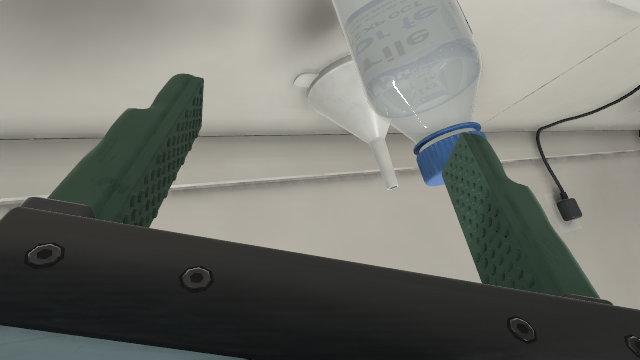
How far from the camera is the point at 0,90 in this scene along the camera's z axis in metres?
0.313

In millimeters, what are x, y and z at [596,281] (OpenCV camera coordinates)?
(508, 187, 757)

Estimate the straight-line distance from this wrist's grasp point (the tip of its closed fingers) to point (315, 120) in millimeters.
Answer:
366

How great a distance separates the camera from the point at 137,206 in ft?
0.312

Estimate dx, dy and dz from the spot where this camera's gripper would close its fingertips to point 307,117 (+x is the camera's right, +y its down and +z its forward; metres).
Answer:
(-0.019, -0.057, 0.348)

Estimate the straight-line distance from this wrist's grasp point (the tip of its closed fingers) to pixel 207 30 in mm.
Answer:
208

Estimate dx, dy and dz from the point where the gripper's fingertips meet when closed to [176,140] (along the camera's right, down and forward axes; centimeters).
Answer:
(-4.5, 0.8, -3.5)

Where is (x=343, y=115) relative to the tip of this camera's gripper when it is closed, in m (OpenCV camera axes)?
(0.020, -0.048, 0.272)

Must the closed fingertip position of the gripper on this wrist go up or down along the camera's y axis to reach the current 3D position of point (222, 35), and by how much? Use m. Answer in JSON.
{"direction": "up", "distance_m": 0.095}

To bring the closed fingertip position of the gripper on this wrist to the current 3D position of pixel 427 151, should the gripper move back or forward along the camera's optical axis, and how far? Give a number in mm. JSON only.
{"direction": "forward", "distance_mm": 65}

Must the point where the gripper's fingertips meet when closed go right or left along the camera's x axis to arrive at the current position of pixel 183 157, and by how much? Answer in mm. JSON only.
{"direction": "left", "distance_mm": 47}

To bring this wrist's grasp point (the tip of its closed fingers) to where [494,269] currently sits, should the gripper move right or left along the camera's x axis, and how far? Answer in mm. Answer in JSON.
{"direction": "right", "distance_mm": 44}

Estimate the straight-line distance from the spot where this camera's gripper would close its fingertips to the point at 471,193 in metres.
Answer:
0.054

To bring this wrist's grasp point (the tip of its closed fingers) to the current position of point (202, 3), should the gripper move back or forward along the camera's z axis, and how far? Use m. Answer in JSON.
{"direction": "forward", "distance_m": 0.136}

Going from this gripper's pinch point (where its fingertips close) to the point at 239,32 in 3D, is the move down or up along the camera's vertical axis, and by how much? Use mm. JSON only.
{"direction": "up", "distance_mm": 98}

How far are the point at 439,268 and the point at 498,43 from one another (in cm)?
30.4

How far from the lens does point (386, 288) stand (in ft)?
0.214

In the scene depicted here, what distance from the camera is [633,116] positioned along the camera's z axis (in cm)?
96.4

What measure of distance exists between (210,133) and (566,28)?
423 millimetres

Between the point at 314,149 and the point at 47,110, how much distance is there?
0.294m
